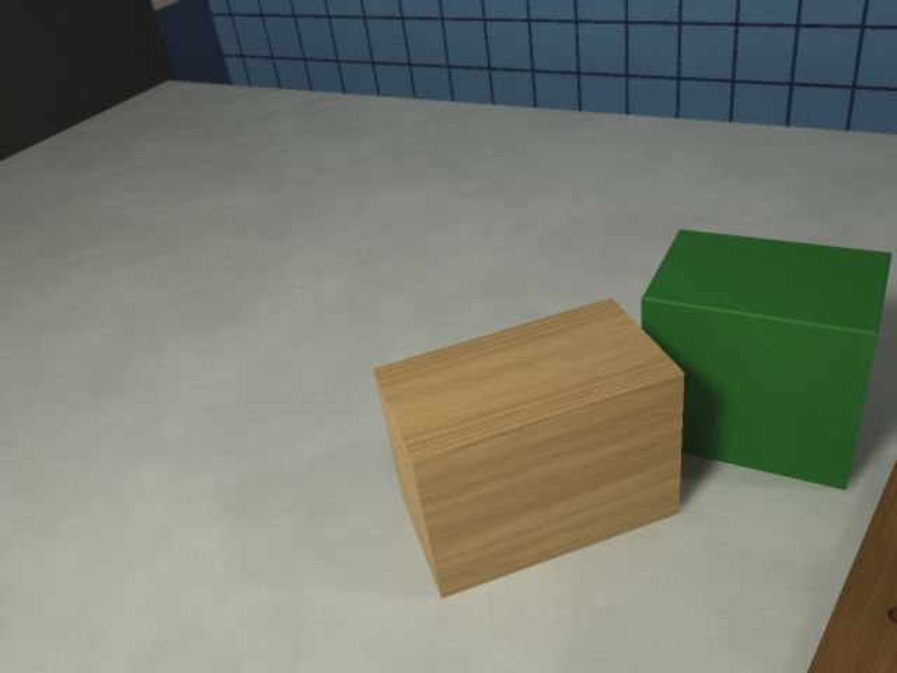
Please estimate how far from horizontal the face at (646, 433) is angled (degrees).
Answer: 90
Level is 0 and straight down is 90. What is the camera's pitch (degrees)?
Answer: 35
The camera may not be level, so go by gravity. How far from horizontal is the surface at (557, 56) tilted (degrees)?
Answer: 90
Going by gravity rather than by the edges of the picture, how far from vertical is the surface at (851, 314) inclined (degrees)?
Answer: 90
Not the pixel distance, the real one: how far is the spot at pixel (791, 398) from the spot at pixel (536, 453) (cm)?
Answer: 10.3
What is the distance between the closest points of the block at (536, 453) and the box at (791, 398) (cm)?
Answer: 0.6
